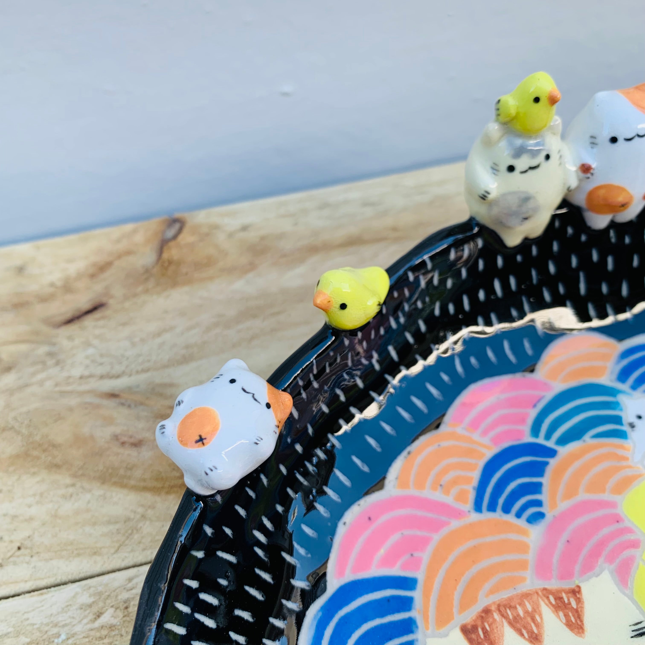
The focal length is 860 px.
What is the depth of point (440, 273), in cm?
18.1
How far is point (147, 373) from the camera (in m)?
0.198
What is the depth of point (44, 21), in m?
0.186
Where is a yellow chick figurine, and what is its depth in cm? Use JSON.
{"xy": [351, 295], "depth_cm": 16.4}
